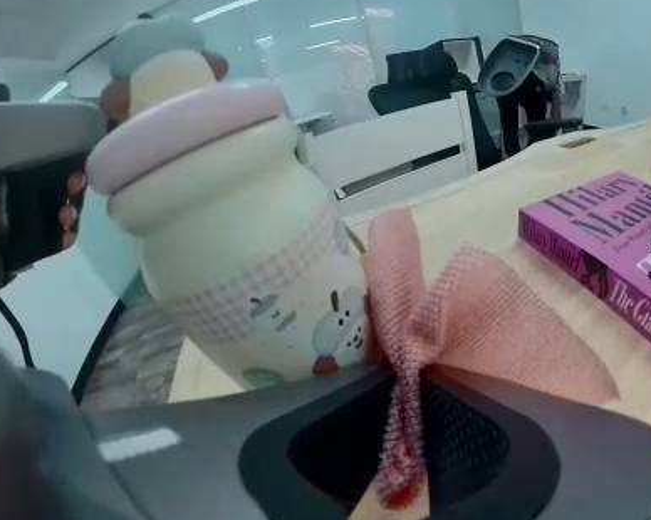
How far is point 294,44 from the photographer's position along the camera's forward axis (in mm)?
2026

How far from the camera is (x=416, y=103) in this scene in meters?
0.899

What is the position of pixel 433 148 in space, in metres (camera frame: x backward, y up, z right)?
(-0.454, 0.233, 0.213)

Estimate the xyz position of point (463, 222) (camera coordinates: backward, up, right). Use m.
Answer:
(-0.245, 0.041, 0.150)

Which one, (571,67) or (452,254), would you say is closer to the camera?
(452,254)

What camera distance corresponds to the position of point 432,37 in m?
2.009

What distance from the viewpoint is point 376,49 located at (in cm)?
208.7

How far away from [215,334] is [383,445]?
0.080 meters

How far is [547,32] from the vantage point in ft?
5.105

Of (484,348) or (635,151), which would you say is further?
(635,151)

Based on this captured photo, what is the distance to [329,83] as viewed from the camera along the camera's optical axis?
2.252 metres

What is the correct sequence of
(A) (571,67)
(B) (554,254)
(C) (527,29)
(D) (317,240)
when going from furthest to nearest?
(C) (527,29), (A) (571,67), (B) (554,254), (D) (317,240)

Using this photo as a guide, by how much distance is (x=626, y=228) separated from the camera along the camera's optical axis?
0.332 feet

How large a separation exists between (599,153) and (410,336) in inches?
19.24

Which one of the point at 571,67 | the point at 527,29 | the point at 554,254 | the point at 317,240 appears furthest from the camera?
the point at 527,29

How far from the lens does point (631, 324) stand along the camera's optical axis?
8.1 centimetres

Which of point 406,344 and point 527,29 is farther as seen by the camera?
point 527,29

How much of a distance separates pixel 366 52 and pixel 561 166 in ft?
8.871

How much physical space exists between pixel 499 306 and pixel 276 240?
8.5 cm

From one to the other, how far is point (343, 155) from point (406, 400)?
42.0 centimetres

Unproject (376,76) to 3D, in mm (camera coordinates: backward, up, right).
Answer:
(-2240, 1933, 425)

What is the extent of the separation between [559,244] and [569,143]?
0.392 meters

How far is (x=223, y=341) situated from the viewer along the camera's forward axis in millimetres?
79
